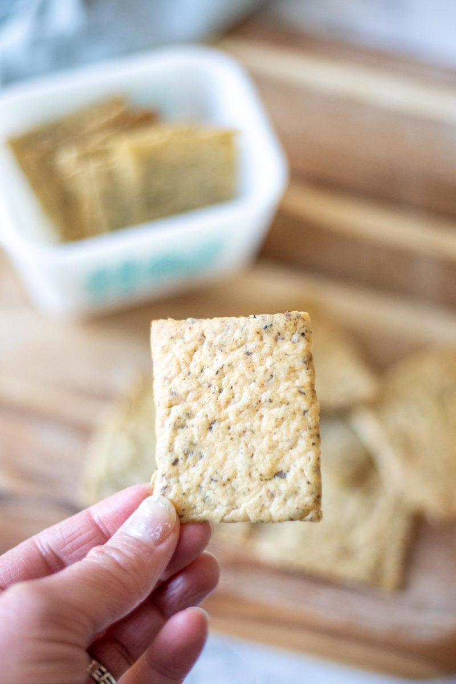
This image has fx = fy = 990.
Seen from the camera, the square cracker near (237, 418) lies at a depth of 25 centimeters.
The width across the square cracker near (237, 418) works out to 4 centimeters.
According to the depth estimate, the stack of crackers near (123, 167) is 35 centimeters from the camera.
